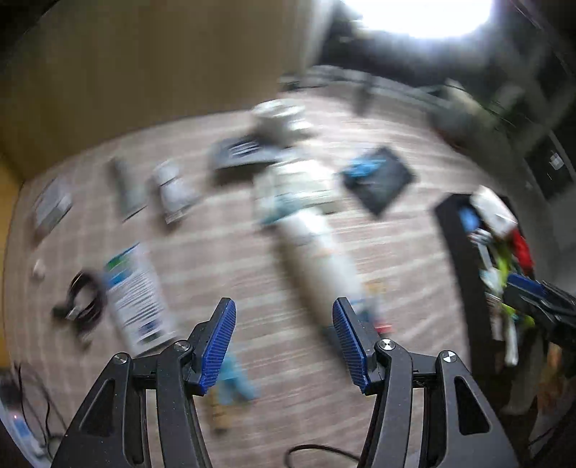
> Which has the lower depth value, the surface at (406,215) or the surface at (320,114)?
the surface at (406,215)
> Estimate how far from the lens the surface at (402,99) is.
41.9 centimetres
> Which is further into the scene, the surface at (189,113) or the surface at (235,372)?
the surface at (189,113)
